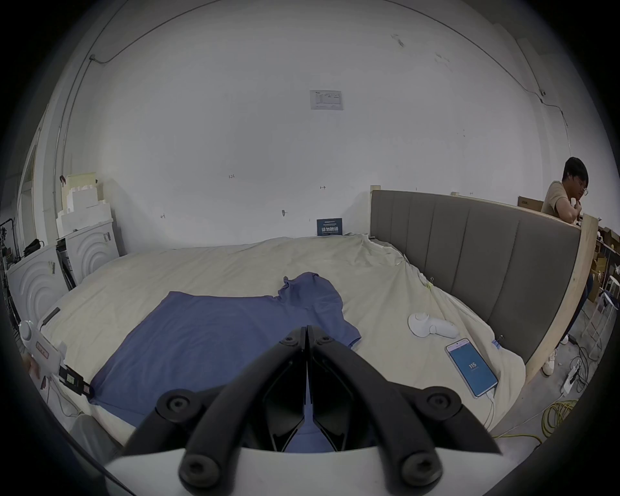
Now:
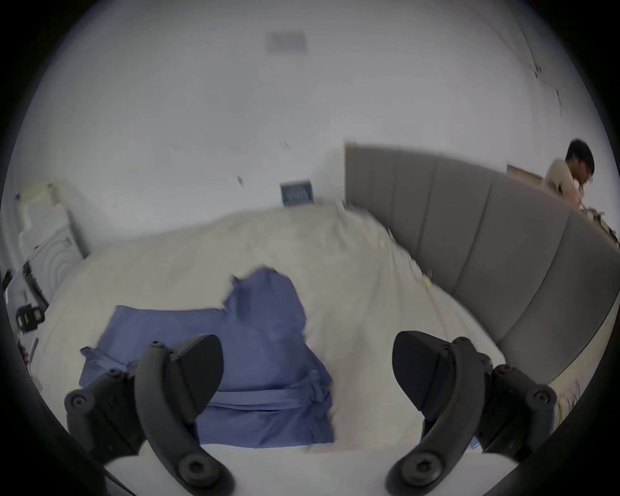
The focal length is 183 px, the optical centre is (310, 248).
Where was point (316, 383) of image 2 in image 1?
[352, 339]
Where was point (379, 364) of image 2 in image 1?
[396, 328]
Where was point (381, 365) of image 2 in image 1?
[398, 329]
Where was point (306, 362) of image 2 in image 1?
[342, 323]
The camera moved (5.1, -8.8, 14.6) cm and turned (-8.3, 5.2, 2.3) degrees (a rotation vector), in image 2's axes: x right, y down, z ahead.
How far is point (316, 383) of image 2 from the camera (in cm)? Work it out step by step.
Same point in image 1: (352, 339)
Lens distortion: too large to triangulate
Depth by eye ≈ 24.9 cm
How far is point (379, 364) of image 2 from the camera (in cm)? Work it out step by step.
Same point in image 1: (396, 328)
Lens distortion: too large to triangulate
Depth by eye ≈ 28.0 cm
